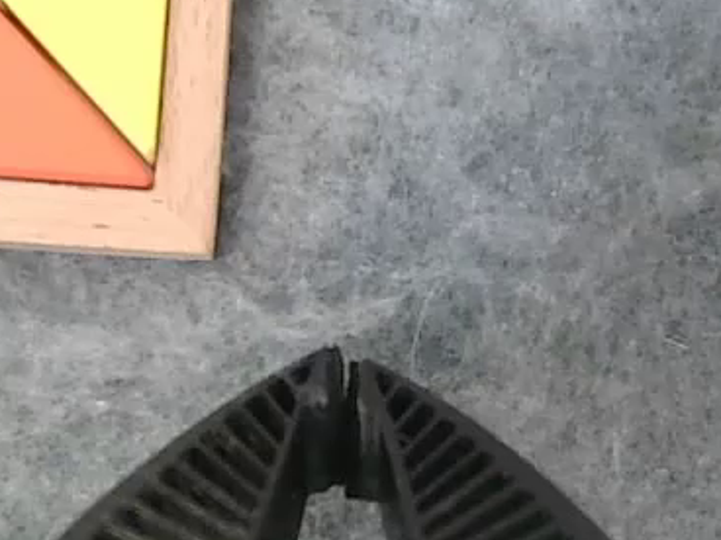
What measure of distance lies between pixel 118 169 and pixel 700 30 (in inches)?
4.07

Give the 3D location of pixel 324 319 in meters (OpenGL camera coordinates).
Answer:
(-0.006, -0.008, -0.142)

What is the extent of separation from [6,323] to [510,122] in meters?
0.09

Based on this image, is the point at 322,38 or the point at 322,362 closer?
the point at 322,362

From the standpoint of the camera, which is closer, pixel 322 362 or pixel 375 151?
pixel 322 362

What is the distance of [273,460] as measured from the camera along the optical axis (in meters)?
0.11

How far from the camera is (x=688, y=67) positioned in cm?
15.5

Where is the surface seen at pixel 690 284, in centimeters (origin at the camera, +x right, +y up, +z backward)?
(5.7, -0.2, -15.2)

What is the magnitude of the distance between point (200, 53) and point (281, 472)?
6.8 cm

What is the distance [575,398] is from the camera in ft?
0.48

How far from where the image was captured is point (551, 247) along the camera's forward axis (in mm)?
148

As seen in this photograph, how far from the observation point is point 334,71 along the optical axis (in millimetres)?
146

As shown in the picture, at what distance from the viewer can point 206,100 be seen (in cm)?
13.9

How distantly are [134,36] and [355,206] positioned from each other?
0.04 metres

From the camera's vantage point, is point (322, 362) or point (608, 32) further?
point (608, 32)

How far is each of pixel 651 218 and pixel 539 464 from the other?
46 mm

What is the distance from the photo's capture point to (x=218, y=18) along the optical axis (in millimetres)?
140

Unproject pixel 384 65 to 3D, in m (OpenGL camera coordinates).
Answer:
(0.004, 0.034, -0.147)

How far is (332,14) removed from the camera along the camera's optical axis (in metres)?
0.15

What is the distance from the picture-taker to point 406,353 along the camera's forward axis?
5.65 inches
